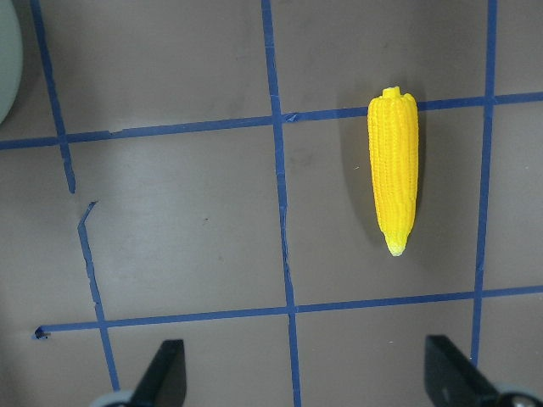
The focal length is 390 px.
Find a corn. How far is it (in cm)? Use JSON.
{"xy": [393, 120], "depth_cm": 39.6}
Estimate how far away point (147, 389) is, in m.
0.112
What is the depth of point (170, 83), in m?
0.430
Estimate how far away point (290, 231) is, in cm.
47.6
